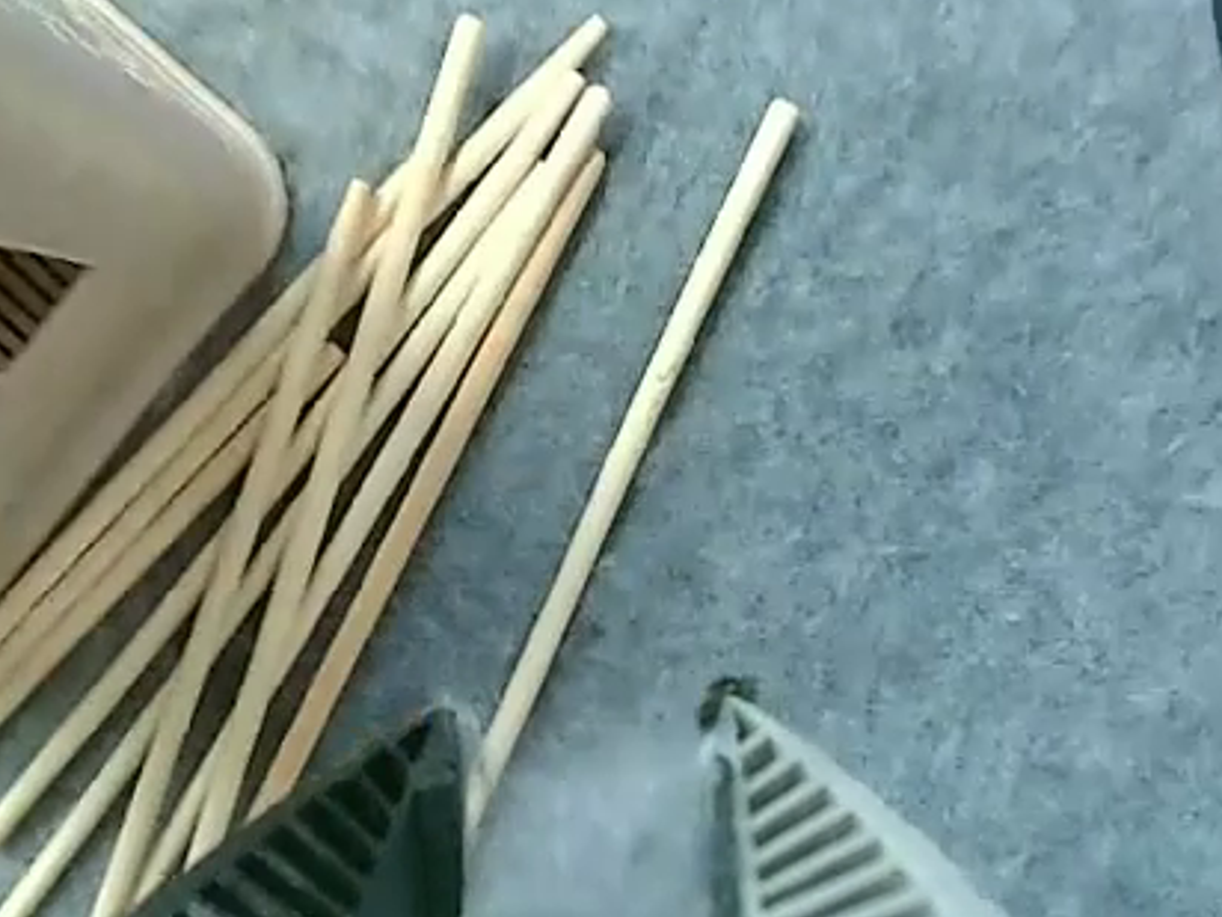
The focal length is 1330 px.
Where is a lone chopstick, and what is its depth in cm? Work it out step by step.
Pixel: (645, 425)
Opposite edges: (483, 771), (787, 101)
Size in pixels = sqrt((787 - 483)^2 + (771 - 101)^2) = 736 px
Real size: about 13.4 cm
Distance = focal length * real size / size in pixels = 1330 * 13.4 / 736 = 24.2 cm
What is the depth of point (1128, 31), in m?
0.230
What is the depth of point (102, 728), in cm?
26.9
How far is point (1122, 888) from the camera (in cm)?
24.2
